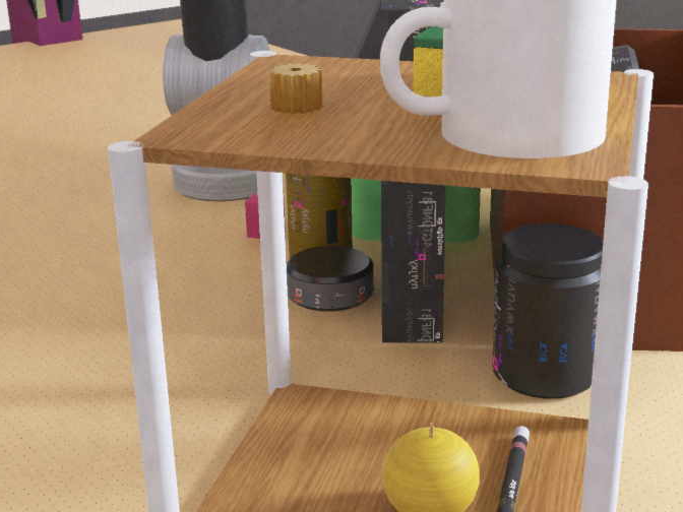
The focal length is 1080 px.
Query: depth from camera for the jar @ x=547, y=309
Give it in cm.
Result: 83.3
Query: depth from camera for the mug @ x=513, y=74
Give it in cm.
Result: 53.9
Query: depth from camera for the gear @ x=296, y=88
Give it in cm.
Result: 63.3
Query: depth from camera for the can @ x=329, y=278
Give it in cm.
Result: 101.1
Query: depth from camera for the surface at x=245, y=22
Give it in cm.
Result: 126.7
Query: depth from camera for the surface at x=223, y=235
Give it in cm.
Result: 120.5
